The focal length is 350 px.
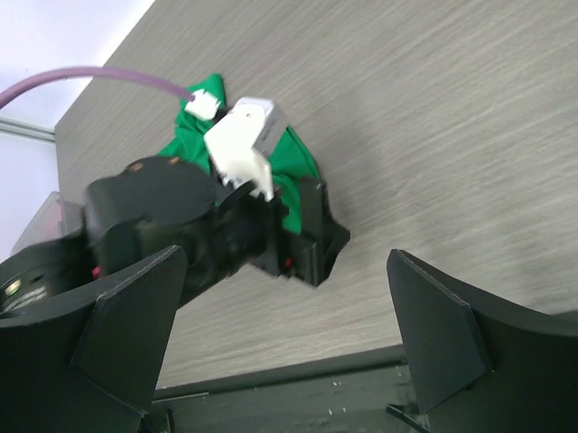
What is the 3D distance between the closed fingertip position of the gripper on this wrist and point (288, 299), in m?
0.304

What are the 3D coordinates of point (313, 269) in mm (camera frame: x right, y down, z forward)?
(20, 45, 300)

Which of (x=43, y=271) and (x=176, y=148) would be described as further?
(x=176, y=148)

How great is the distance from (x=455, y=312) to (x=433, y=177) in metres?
0.283

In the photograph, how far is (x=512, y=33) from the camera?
316 mm

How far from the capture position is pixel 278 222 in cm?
29.1

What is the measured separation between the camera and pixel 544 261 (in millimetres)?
289

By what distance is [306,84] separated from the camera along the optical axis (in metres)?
0.449

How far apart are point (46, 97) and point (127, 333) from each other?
1.005 meters

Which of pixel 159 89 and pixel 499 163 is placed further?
pixel 159 89

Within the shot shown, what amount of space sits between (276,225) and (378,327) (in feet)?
0.561

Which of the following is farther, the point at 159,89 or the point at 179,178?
the point at 159,89

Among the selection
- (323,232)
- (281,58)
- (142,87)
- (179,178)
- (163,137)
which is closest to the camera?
(179,178)

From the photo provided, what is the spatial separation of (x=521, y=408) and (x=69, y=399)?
0.092 meters

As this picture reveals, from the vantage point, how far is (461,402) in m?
0.087

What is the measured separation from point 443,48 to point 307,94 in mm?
164

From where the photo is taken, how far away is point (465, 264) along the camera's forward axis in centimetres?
32.5

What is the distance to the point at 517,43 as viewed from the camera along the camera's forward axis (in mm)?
313

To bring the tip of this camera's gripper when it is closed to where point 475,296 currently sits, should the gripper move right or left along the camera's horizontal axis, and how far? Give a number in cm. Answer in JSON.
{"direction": "right", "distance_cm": 5.3}

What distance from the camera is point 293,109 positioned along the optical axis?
458 mm

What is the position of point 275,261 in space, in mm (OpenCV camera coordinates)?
(-12, 38, 302)

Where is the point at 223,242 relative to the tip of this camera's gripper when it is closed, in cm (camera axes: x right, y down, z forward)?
(-4.8, 0.2, 11.7)

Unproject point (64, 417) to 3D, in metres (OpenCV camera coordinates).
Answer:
(-0.049, 0.044, 0.076)

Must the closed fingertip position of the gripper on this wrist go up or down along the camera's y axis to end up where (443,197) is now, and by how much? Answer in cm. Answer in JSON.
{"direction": "up", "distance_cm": 3.6}

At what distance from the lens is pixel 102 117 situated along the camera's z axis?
784 mm

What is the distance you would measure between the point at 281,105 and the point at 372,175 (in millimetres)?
169

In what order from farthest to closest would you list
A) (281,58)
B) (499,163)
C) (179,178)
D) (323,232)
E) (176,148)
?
(176,148), (281,58), (499,163), (323,232), (179,178)
